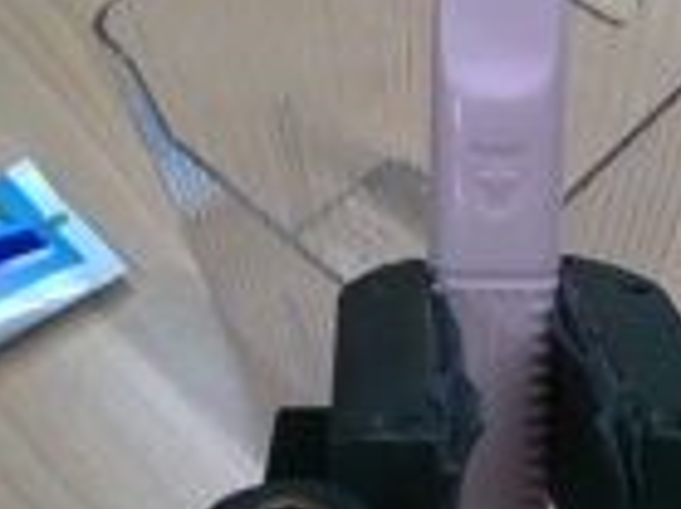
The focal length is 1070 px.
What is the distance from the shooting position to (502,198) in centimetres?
9.2

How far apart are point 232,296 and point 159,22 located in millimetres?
76

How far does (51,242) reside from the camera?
322 mm

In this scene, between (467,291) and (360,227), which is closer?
(467,291)

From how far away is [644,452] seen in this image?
0.073 m

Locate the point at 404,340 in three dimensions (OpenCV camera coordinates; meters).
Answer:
(0.005, 0.007, 0.086)

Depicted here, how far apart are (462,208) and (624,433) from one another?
0.026m

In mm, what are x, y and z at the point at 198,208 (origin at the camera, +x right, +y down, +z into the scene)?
(-33, -11, 253)

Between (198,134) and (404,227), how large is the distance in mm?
80

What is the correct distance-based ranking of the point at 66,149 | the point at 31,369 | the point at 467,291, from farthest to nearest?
the point at 66,149 → the point at 31,369 → the point at 467,291

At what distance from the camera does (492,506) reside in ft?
0.315

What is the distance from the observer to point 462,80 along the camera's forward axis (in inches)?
3.58

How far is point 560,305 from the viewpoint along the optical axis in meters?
0.095

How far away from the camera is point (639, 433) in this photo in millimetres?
74

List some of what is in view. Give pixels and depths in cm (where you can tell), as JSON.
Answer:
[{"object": "clear cup", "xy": [345, 119]}, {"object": "pink toothbrush", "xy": [492, 163], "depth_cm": 9.2}]

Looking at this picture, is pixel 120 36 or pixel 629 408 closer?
pixel 629 408

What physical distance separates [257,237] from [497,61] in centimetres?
14.9

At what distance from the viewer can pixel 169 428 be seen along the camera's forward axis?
29.2 cm
